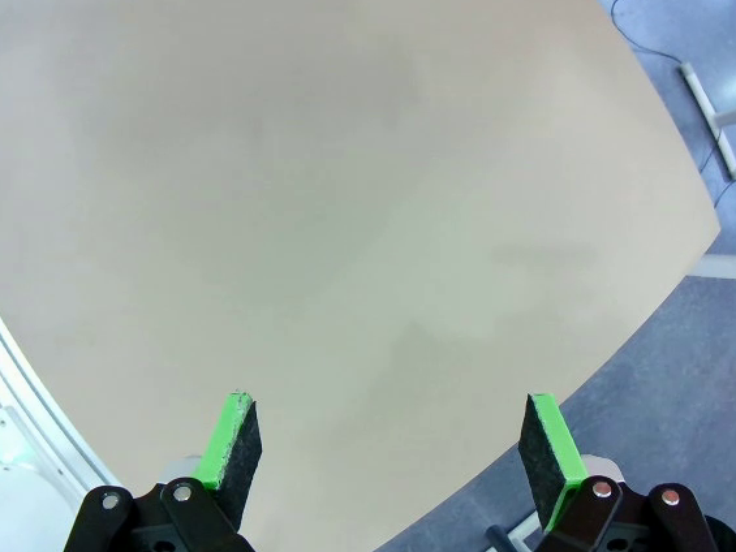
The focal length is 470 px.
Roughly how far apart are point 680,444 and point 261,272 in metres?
1.845

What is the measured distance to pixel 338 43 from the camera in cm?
33.4

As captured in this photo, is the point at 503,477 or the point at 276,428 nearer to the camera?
the point at 276,428

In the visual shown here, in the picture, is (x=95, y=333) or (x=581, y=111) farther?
(x=581, y=111)

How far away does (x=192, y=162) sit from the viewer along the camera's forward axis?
31.8 cm

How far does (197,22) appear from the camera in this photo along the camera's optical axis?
31.4cm

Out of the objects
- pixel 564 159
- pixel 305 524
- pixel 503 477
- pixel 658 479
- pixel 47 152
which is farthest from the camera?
pixel 658 479

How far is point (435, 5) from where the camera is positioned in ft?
1.137

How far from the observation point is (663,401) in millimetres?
1447

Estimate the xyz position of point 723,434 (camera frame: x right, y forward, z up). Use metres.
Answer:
(1.517, 1.525, -0.654)

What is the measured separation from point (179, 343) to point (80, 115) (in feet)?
0.631

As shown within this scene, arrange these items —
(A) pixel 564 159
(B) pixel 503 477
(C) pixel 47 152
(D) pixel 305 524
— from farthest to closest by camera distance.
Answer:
(B) pixel 503 477 > (A) pixel 564 159 > (D) pixel 305 524 > (C) pixel 47 152

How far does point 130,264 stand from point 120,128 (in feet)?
0.338

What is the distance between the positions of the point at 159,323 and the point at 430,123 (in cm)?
25.0

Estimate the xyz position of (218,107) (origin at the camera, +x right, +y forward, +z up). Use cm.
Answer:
(-10.9, 32.0, 12.4)

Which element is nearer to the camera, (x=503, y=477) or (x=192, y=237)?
(x=192, y=237)

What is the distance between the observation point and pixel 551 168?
0.368m

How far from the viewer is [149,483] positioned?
1.037ft

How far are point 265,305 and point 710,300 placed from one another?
5.887ft

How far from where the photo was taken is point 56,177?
0.299m

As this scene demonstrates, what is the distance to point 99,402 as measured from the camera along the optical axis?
12.18 inches

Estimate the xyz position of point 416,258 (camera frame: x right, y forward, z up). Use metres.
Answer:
(0.036, 0.349, 0.013)

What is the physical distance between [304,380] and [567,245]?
0.783 feet
